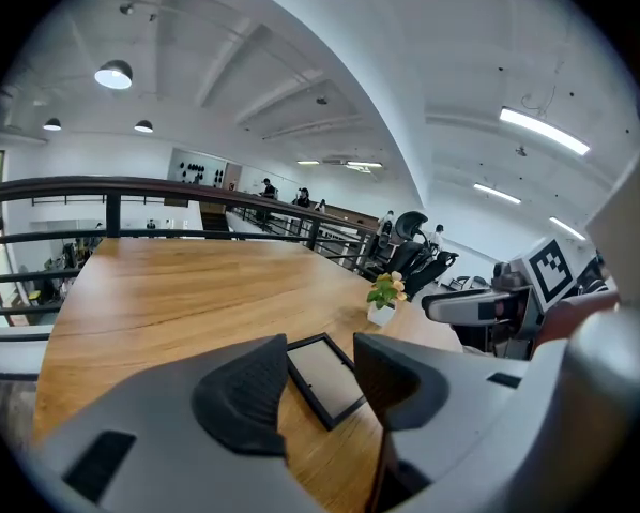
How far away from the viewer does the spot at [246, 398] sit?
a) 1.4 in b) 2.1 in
b
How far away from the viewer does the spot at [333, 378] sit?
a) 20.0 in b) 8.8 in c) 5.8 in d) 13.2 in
b
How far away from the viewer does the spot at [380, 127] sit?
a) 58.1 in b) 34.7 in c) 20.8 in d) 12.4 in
a
